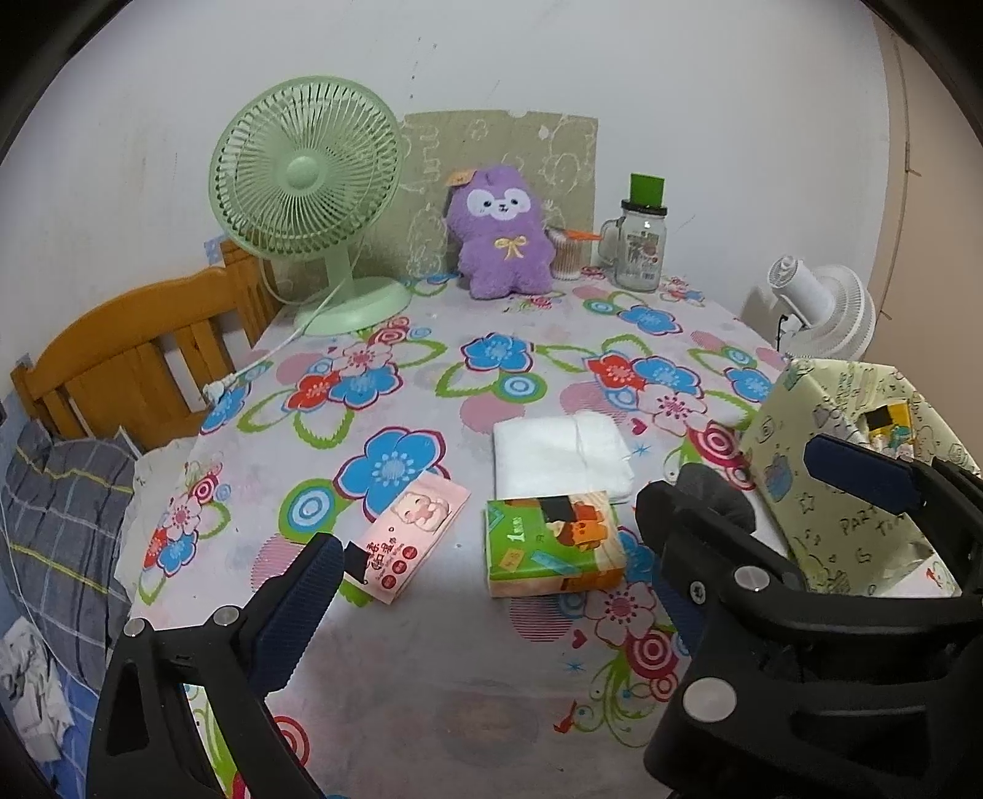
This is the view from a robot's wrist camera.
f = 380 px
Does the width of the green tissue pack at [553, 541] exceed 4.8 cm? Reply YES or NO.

YES

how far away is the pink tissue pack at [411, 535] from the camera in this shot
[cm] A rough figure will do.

Maybe 21 cm.

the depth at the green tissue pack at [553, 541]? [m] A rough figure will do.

It's 0.19 m away.

